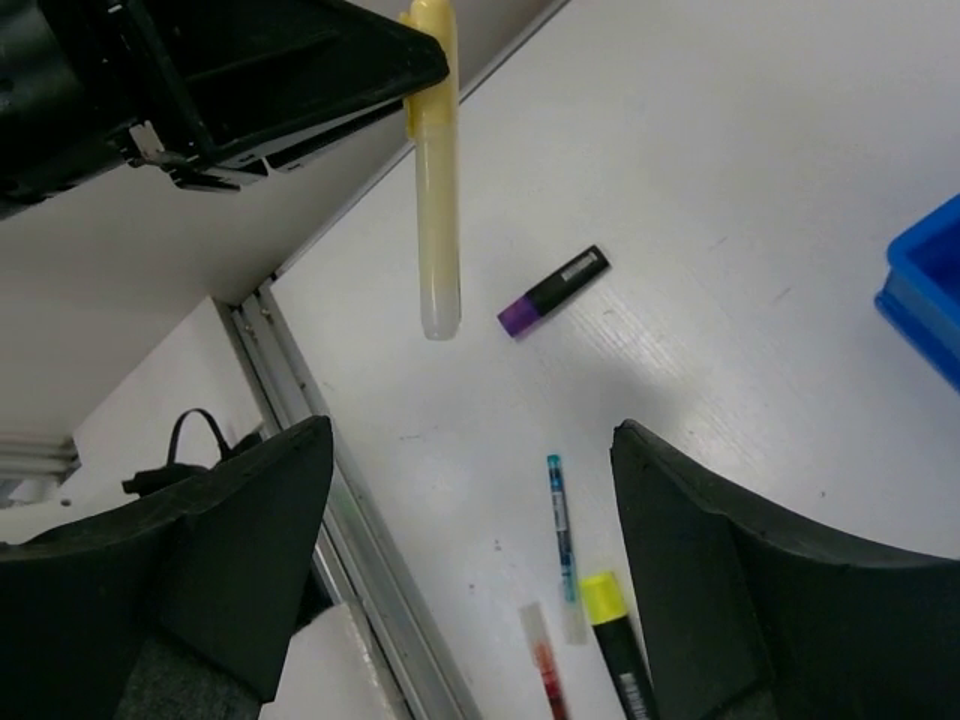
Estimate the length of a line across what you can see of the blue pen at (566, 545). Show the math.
True size ≈ 14.1 cm
Endpoints: (557, 454), (576, 644)
Apparent size = √((576 - 557)² + (644 - 454)²) = 191 px
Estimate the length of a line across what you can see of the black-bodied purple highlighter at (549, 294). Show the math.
True size ≈ 10.3 cm
Endpoints: (505, 327), (602, 255)
Apparent size = √((602 - 505)² + (327 - 255)²) = 121 px
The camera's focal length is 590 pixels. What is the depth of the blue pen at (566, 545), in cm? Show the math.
Depth = focal length × true size / apparent size = 590 × 14.1 / 191 = 43.6 cm
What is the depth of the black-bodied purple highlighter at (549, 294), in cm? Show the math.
Depth = focal length × true size / apparent size = 590 × 10.3 / 121 = 50.2 cm
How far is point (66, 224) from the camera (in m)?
0.553
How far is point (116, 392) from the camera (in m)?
0.734
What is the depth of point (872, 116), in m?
0.441
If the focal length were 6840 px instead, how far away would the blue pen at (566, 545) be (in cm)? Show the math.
Depth = focal length × true size / apparent size = 6840 × 14.1 / 191 = 504.9 cm
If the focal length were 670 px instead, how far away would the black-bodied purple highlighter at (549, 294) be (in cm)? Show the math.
Depth = focal length × true size / apparent size = 670 × 10.3 / 121 = 57.0 cm
